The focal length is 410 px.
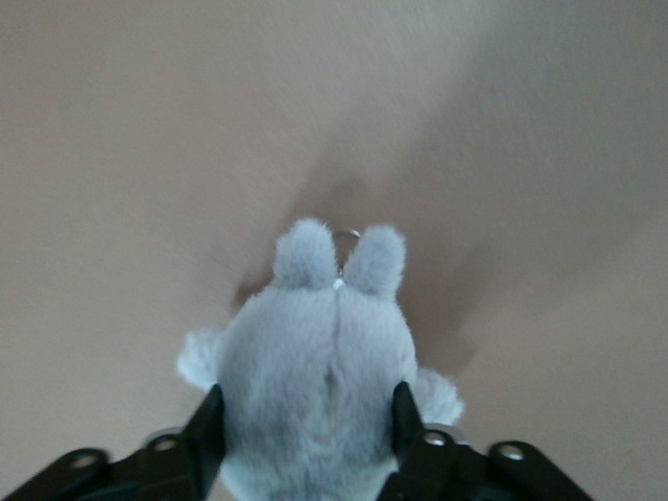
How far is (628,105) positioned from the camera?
0.518 feet

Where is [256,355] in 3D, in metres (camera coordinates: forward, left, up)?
(0.136, 0.027, -0.035)

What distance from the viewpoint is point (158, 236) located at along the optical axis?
185 mm

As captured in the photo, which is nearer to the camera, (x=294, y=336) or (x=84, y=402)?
(x=294, y=336)

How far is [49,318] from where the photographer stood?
200 mm

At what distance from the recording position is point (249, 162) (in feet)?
0.577

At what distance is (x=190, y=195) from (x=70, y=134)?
0.061 meters

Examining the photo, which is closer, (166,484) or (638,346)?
(166,484)

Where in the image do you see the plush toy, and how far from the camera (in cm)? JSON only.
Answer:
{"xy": [318, 360], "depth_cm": 13.5}

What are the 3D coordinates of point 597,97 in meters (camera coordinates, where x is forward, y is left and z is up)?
(0.158, -0.103, 0.061)

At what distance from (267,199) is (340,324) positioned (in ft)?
0.227

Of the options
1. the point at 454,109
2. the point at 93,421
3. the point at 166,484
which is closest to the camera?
the point at 166,484

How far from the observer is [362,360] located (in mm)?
137

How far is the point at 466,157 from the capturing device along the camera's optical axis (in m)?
0.168

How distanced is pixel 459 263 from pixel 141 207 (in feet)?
0.477

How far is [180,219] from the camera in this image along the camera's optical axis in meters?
0.184

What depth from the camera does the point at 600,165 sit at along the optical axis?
16.3 centimetres
